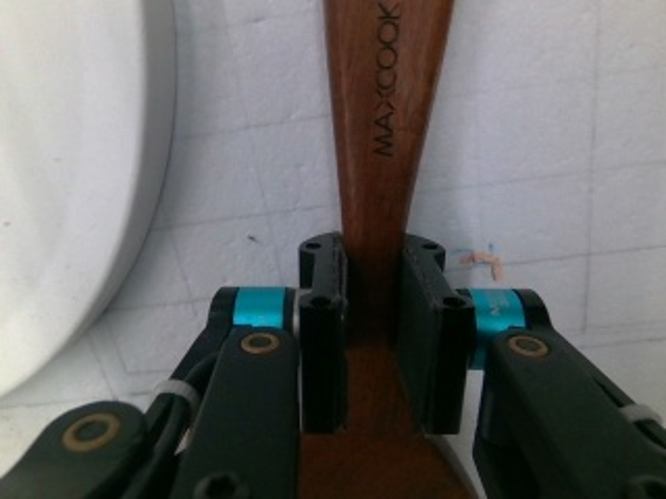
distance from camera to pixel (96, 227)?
9.4 centimeters
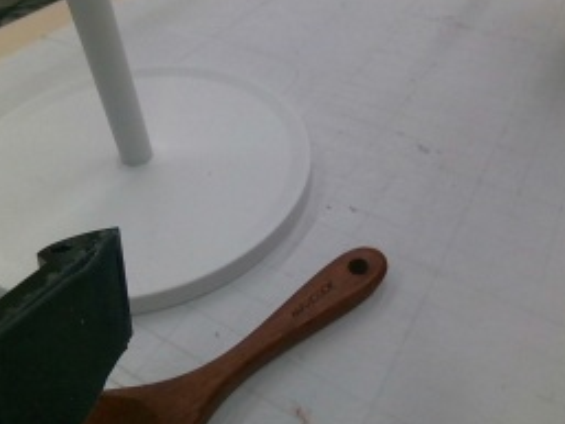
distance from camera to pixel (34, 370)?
6.6 centimeters
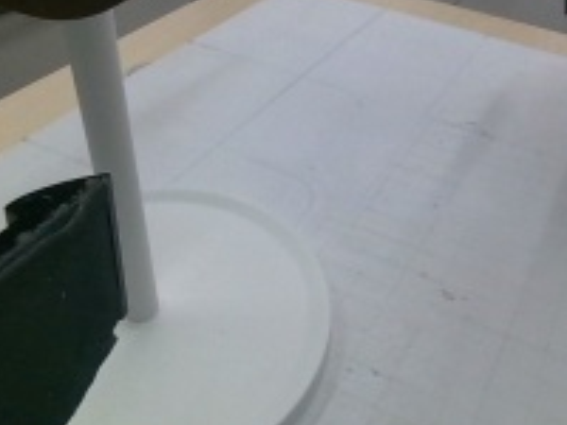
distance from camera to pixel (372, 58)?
60.6 centimeters
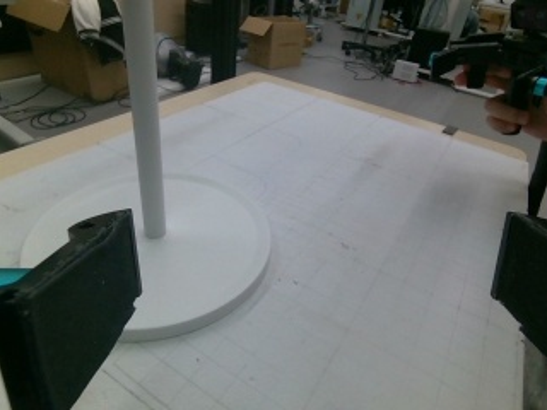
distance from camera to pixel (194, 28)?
291.0 centimeters
